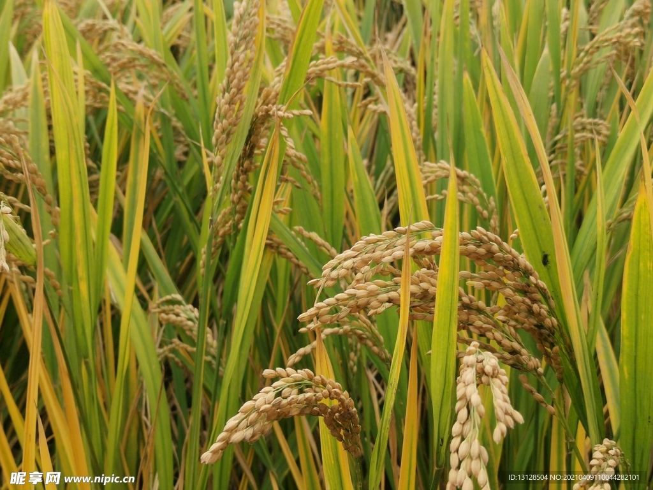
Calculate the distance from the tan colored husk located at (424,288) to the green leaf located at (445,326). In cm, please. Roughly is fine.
2 cm.
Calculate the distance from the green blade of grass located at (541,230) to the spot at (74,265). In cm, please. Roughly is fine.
22 cm.
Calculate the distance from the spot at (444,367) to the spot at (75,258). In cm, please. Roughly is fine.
19 cm.
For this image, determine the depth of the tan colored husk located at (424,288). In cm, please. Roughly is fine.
30 cm.
